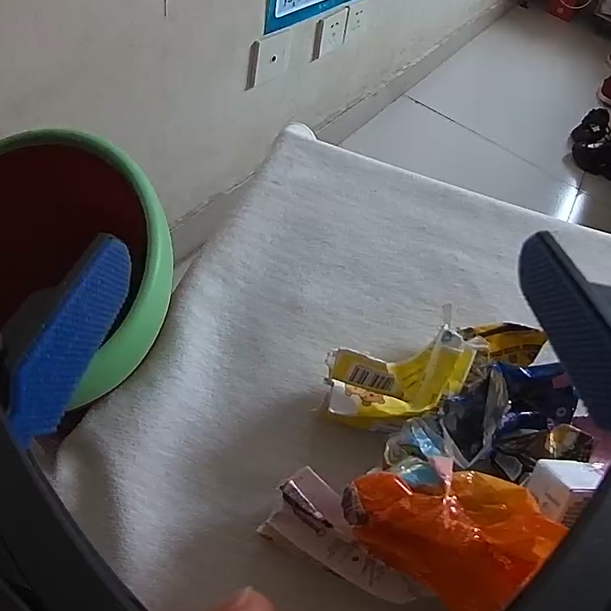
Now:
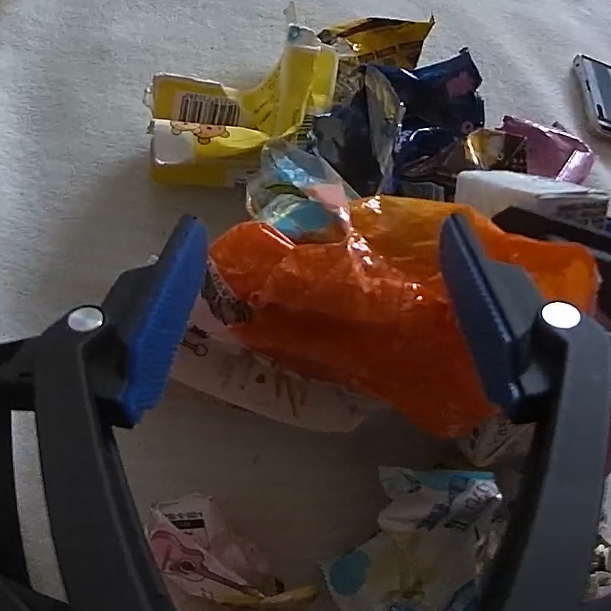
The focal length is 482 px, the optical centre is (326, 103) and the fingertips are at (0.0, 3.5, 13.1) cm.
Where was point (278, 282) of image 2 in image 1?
[394, 510]
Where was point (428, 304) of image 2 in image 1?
[480, 541]
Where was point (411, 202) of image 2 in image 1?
[492, 479]
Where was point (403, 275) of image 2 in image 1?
[471, 522]
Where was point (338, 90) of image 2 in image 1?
[469, 376]
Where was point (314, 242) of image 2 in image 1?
[424, 492]
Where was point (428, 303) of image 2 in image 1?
[480, 541]
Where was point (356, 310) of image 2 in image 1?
[435, 535]
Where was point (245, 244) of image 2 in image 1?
[380, 484]
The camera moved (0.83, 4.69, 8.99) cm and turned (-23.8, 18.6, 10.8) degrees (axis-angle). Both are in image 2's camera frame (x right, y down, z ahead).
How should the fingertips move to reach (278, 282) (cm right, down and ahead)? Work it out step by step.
In image 1: (394, 510)
Lens distortion: too large to triangulate
Depth ≈ 12.4 cm
Right of the camera ≈ -1.3 cm
Down from the camera ≈ 4.9 cm
From the fingertips = (right, down, depth) − fingertips = (-1.3, 4.9, 12.4) − (0.0, 3.5, 13.1) = (-1.3, 1.4, -0.7) cm
Between the fingers? maybe
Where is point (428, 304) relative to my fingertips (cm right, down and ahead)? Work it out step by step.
In image 1: (480, 541)
Lens distortion: too large to triangulate
Depth ≈ 11.5 cm
Right of the camera ≈ 2.7 cm
Down from the camera ≈ 5.2 cm
From the fingertips = (right, down, depth) − fingertips = (2.7, 5.2, 11.5) − (0.0, 3.5, 13.1) = (2.7, 1.7, -1.6) cm
Between the fingers? maybe
